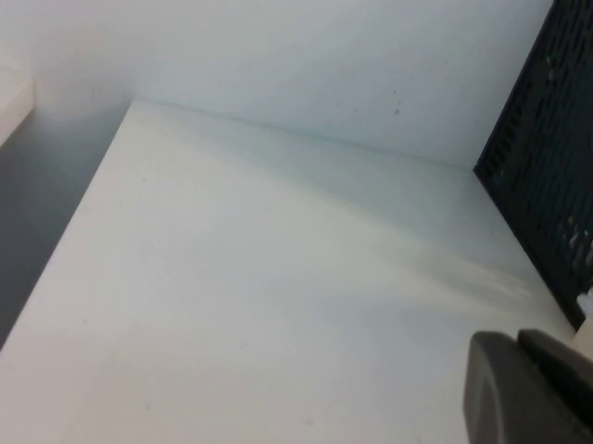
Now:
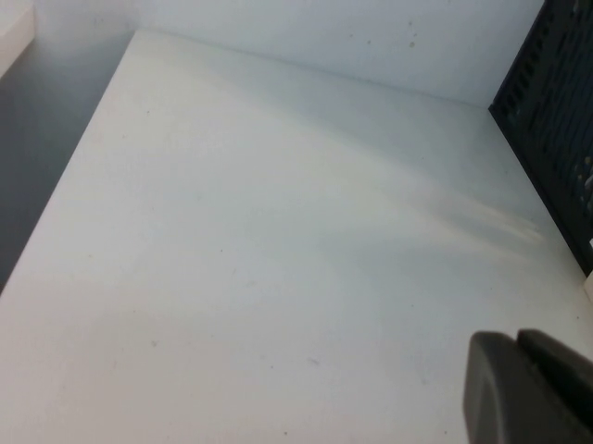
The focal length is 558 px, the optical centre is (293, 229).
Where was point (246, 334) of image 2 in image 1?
[243, 400]
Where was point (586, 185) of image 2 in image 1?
[571, 244]
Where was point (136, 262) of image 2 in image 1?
[133, 328]
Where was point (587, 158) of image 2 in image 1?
[570, 218]
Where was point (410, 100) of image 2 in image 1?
[398, 162]
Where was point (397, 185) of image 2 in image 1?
[387, 246]
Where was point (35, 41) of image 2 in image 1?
[34, 111]
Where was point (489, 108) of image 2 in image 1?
[474, 169]
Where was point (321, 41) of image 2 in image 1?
[311, 108]
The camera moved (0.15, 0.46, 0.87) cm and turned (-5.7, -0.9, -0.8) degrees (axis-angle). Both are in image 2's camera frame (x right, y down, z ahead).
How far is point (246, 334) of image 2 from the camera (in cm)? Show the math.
In image 1: (243, 400)
Lens distortion: small
Without the rotation = (243, 400) rotated by (5.7, 0.9, 0.8) degrees = (251, 340)
Parallax in y = 340 - 334 = 6 px, too small to triangulate
Depth by eye: about 29.3 cm
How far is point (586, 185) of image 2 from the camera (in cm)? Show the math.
In image 1: (571, 244)
Lens distortion: small
Without the rotation = (571, 244) rotated by (5.7, 0.9, 0.8) degrees = (583, 192)
Parallax in y = 192 - 185 = 7 px, too small to triangulate
Depth by eye: about 44.2 cm
